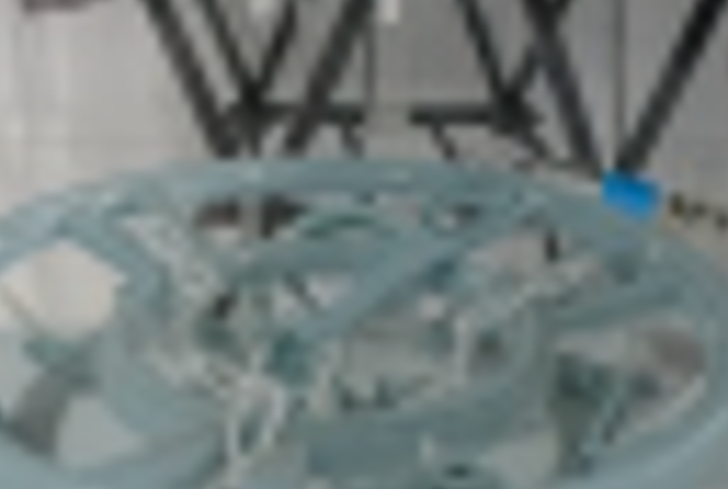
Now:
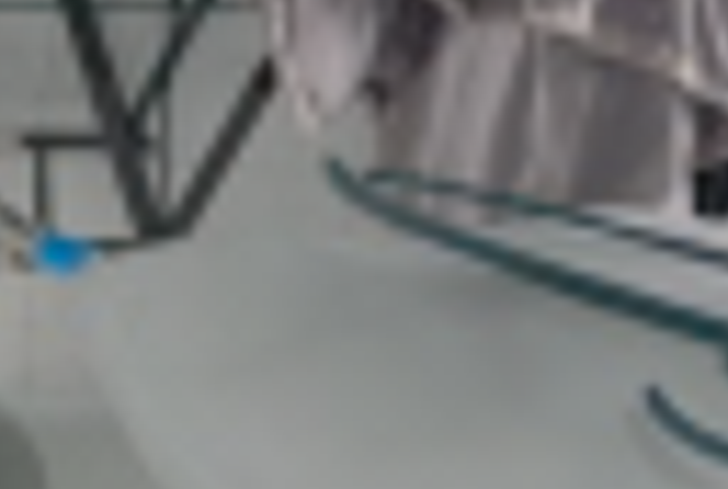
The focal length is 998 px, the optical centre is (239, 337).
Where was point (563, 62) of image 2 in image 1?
out of view
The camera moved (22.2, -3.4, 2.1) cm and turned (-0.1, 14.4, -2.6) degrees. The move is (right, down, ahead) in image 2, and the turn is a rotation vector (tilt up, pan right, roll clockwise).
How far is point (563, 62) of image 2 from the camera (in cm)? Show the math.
Same point in image 1: out of view, so can't triangulate
Estimated depth ≈ 95.8 cm
